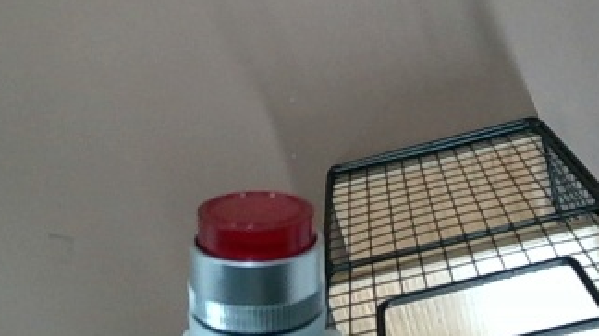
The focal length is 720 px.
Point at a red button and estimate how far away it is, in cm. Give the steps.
Pixel: (243, 224)
Endpoints: (198, 226), (313, 226)
Size in the image = 313 - 198 = 115 px
Physical size ≈ 2.2 cm
Distance = focal length · physical size / size in the image = 720 · 2.2 / 115 = 13.8 cm
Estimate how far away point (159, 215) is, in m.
0.55
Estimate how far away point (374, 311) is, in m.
0.35
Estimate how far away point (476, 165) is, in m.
0.48
